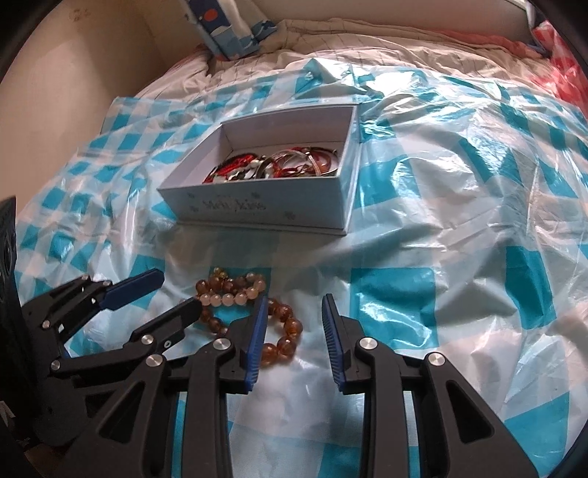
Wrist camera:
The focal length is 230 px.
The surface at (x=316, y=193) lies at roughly 14.1 cm from the camera.
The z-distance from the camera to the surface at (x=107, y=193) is 32.4 cm.
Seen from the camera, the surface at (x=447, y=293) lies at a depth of 11.2 cm.
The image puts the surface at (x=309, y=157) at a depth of 19.4 cm.
